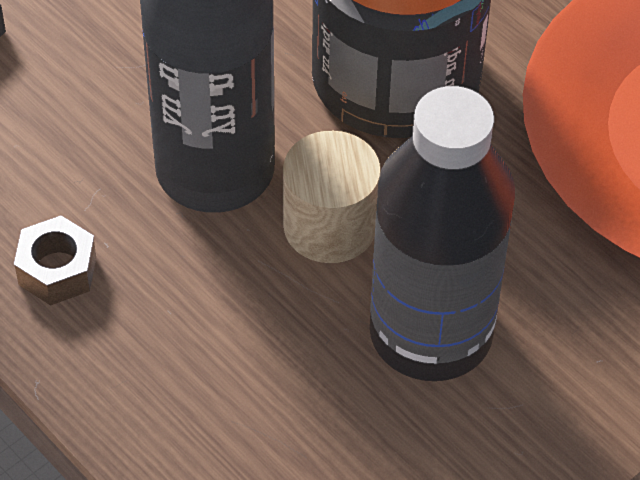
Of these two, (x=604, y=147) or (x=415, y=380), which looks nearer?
(x=415, y=380)

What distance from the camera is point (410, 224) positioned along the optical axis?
31.03 inches

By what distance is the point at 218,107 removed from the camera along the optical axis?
2.822 feet

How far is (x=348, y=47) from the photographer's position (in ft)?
2.954

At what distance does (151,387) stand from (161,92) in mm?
127

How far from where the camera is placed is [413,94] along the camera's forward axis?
915 mm

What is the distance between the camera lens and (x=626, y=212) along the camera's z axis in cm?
91.0

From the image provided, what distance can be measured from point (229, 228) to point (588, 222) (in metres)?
0.162

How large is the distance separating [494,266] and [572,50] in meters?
0.183

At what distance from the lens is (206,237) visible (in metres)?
0.914

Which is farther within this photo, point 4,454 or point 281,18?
point 4,454

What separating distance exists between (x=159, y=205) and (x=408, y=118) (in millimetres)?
121

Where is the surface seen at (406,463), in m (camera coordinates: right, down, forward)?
(0.036, 0.094, 0.849)

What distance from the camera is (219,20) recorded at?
82.2 centimetres

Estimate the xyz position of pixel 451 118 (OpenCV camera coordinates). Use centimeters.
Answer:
(5.0, -4.6, 76.6)

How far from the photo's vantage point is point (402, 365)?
86.8 centimetres

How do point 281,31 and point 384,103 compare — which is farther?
point 281,31
